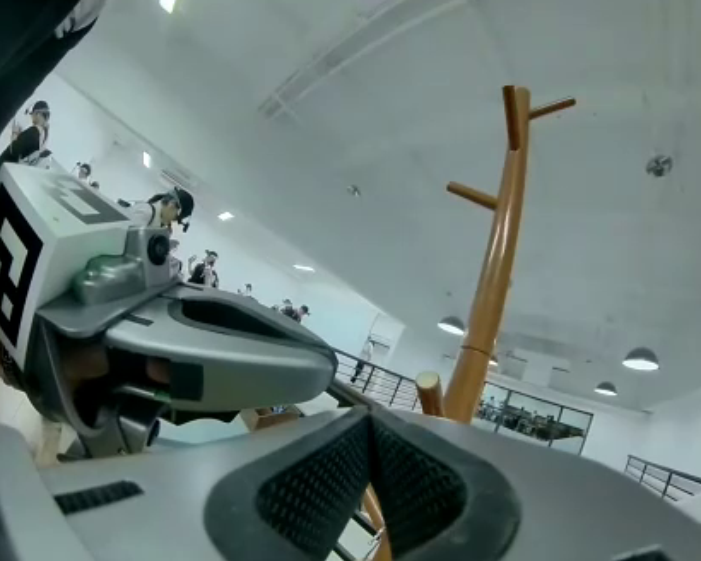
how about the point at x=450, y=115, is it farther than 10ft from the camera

No.

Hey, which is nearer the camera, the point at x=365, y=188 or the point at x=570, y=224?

The point at x=570, y=224.

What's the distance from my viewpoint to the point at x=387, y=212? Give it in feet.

12.9ft.

